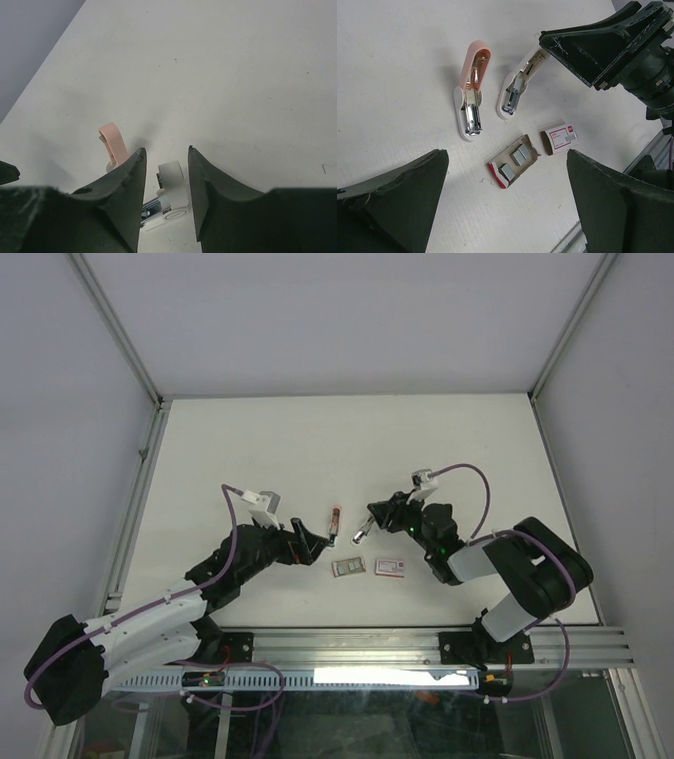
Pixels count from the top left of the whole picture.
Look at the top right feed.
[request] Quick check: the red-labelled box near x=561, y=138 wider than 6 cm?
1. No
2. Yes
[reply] 1
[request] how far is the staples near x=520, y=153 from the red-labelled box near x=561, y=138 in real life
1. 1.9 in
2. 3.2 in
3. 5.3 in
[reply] 2
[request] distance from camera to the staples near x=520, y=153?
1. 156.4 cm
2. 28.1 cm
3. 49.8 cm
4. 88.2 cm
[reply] 2
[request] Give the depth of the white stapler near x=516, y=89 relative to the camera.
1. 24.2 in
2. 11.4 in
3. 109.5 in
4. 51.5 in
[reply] 2
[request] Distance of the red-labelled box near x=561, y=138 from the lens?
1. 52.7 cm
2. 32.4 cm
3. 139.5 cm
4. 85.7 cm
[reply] 2
